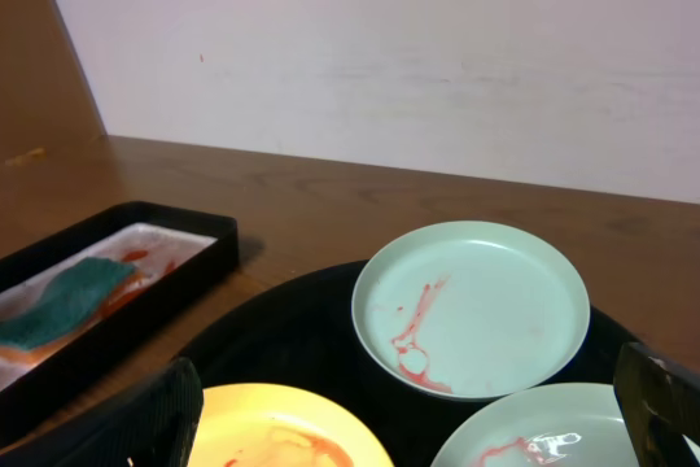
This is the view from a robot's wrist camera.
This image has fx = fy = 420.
Suppose the small rectangular black tray seen at column 17, row 409 gets nudged to the left in the picture; would it end up more centred? -> no
Suppose two grippers wait at opposite side edges of the image. Which one, left or right, has the shorter reach to the plate seen at column 472, row 302? -> right
